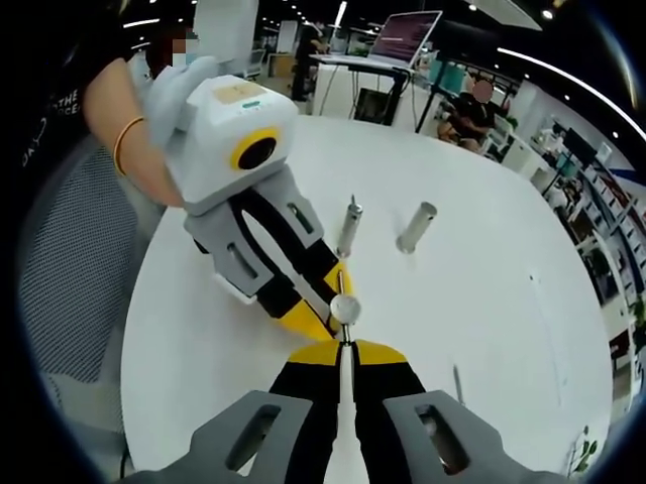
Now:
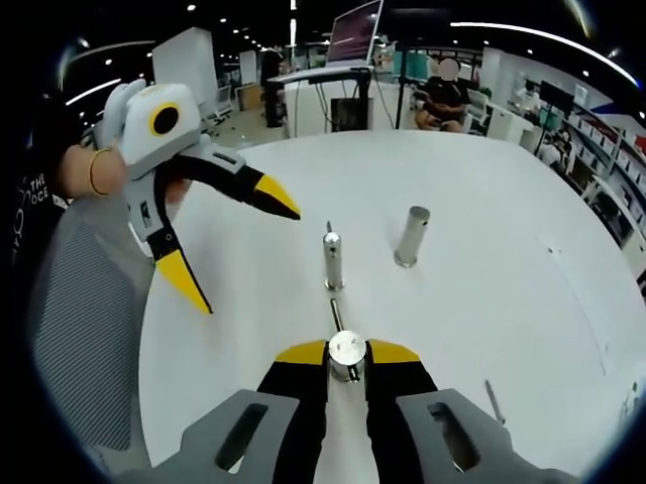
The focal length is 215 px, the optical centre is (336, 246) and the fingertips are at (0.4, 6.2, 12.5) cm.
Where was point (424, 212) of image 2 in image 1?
[432, 209]
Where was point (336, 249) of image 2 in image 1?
[357, 218]
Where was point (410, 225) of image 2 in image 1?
[418, 216]
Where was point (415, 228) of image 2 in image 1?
[421, 221]
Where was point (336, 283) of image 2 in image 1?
[344, 249]
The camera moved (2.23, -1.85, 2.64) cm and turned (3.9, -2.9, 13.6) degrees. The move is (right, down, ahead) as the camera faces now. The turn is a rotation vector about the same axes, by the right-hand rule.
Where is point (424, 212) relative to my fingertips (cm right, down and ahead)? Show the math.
In image 1: (432, 209)
Lens distortion: too large to triangulate
Depth by eye: about 17.3 cm
Right of the camera: about 7.6 cm
Down from the camera: about -3.0 cm
From the fingertips = (right, down, depth) - fingertips = (7.6, -3.0, 17.3) - (0.4, 6.2, 12.5) = (7.2, -9.2, 4.8) cm
Between the fingers? no
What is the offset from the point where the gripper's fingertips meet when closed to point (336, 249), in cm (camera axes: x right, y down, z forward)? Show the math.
In image 1: (357, 218)
Lens distortion: small
With the camera's turn undone = (357, 218) rotated by (-3.9, 2.9, -13.6) degrees = (362, 227)
Parallax in x = 362 - 336 = 26 px
Pixels from centre = 362 - 336 = 26 px
Depth = (focal length * move right - pixels from centre * move ahead) / parallax = (215 * 2.23 - 26 * 2.64) / 26 = (479.45 - 68.64) / 26 = 410.81 / 26 = 15.8 cm
Right of the camera = (x - centre x) * depth / focal length = (336 - 336) * 15.8 / 215 = 0.0 cm
Down from the camera = (y - centre y) * depth / focal length = (249 - 246) * 15.8 / 215 = 0.2 cm
From the fingertips = (right, down, depth) - fingertips = (0.0, 0.2, 15.8) - (0.4, 6.2, 12.5) = (-0.4, -6.0, 3.3) cm
Between the fingers? no
